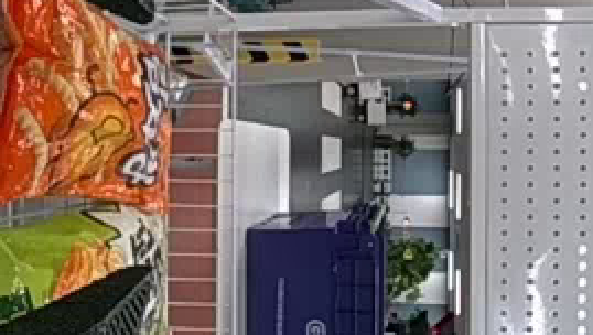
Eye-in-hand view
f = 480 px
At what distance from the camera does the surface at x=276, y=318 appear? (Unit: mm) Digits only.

1191

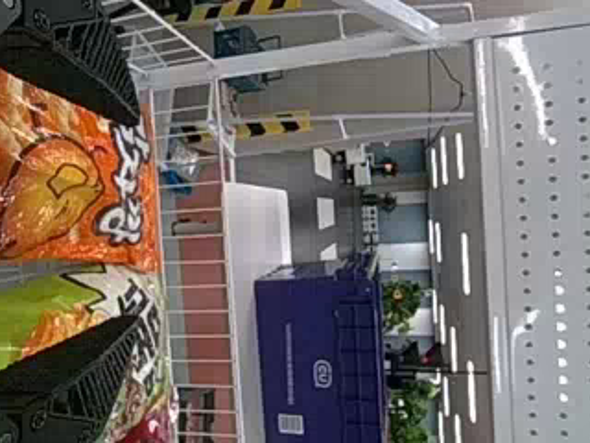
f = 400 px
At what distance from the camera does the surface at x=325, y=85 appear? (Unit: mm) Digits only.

2015

